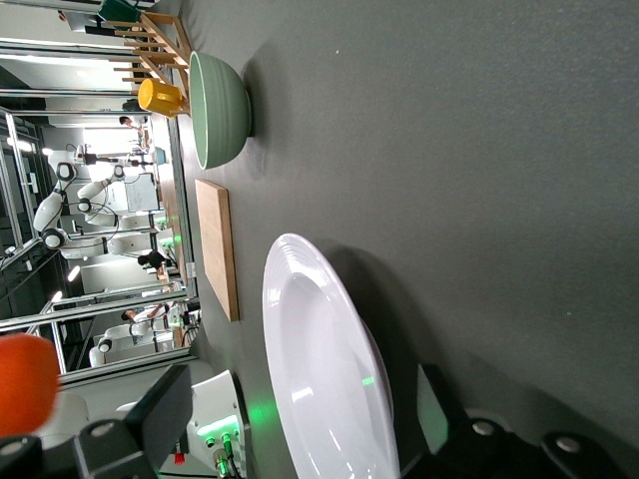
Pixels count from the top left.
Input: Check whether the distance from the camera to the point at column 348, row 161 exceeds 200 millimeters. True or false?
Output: true
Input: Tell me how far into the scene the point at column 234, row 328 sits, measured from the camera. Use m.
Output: 0.753
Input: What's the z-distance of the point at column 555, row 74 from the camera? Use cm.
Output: 11.9
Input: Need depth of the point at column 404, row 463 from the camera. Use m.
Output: 0.236
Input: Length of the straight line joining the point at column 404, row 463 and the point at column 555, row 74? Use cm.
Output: 22.4
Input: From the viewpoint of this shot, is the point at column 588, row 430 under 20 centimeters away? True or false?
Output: true
